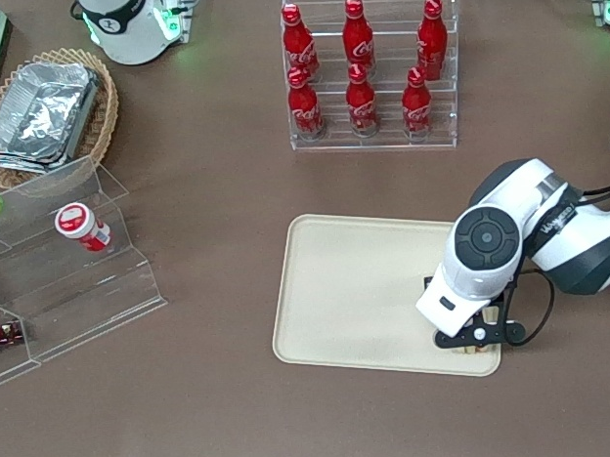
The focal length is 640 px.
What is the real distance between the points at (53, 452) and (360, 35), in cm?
83.4
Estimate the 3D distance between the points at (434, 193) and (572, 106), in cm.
31.8
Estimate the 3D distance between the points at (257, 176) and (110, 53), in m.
0.412
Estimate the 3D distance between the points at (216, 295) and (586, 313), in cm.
62.9
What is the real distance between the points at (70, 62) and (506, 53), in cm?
83.9
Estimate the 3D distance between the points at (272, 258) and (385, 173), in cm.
25.8
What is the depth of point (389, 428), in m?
1.008
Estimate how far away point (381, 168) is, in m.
1.183
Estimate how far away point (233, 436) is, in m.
1.012
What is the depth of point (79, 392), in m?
1.050
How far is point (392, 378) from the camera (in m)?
1.036
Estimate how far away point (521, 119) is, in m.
1.208
